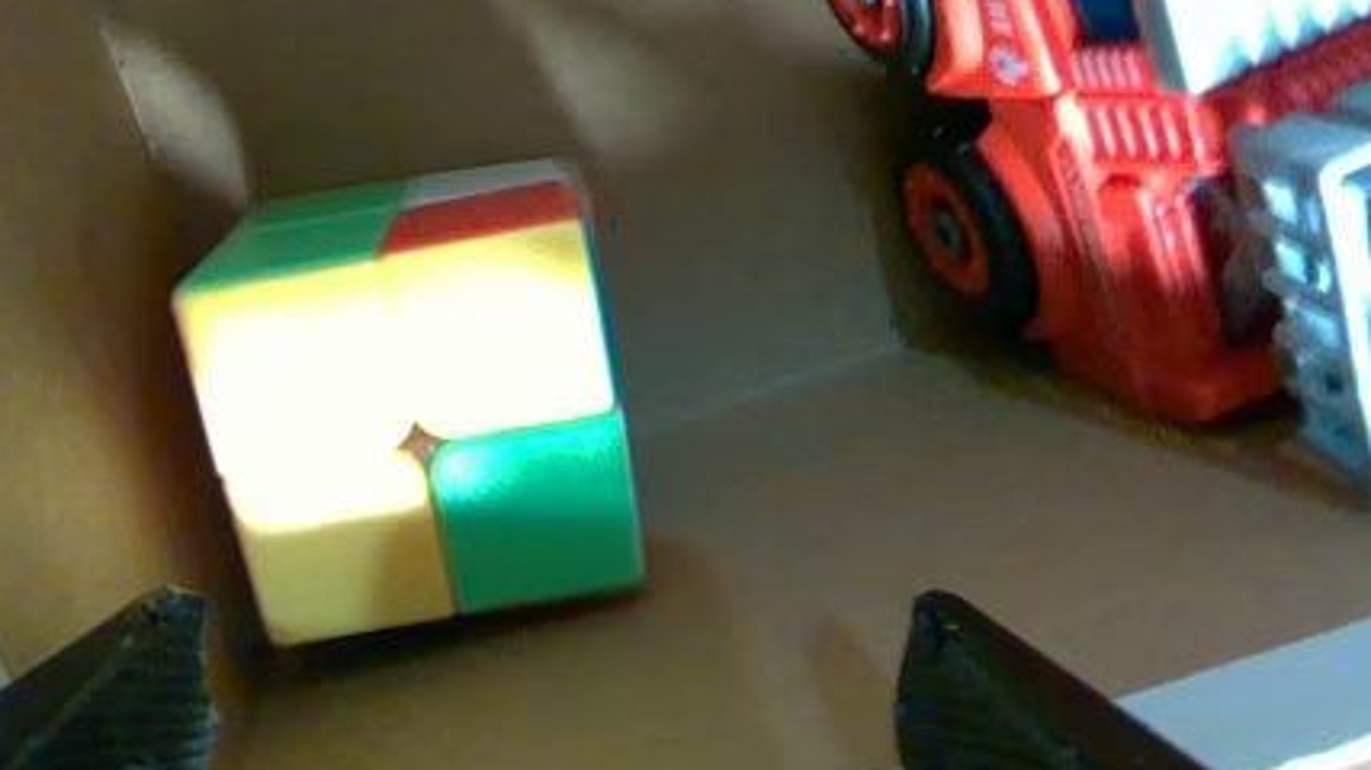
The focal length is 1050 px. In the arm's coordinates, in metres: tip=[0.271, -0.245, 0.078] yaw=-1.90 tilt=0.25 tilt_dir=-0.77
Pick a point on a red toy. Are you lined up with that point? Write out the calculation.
Red toy: pixel (1074, 216)
Where the gripper would land: (497, 484)
Error right in the picture: about 0.075 m
Error up in the picture: about 0.033 m
Picture right, in the arm's axes = (cos(yaw), sin(yaw)) = (cos(-1.90), sin(-1.90)) = (-0.323, -0.946)
Picture up, in the arm's axes = (-sin(yaw), cos(yaw)) = (0.946, -0.323)
Move = error right * picture right + error up * picture up = 0.075 * (-0.323, -0.946) + 0.033 * (0.946, -0.323) = (0.007, -0.082) m
New position = tip + move = (0.271, -0.245) + (0.007, -0.082) = (0.278, -0.327) m
Length of the move = sqrt(0.007^2 + (-0.082)^2) = 0.082 m
Lined up (within 0.02 m)? 0.082 >= 0.02, so no
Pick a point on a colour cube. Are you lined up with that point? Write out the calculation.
Colour cube: pixel (386, 309)
Where the gripper would land: (497, 484)
Error right in the picture: about -0.013 m
Error up in the picture: about 0.023 m
Picture right, in the arm's axes = (cos(yaw), sin(yaw)) = (cos(-1.90), sin(-1.90)) = (-0.323, -0.946)
Picture up, in the arm's axes = (-sin(yaw), cos(yaw)) = (0.946, -0.323)
Move = error right * picture right + error up * picture up = -0.013 * (-0.323, -0.946) + 0.023 * (0.946, -0.323) = (0.026, 0.005) m
New position = tip + move = (0.271, -0.245) + (0.026, 0.005) = (0.297, -0.240) m
Length of the move = sqrt(0.026^2 + 0.005^2) = 0.026 m
Lined up (within 0.02 m)? 0.026 >= 0.02, so no
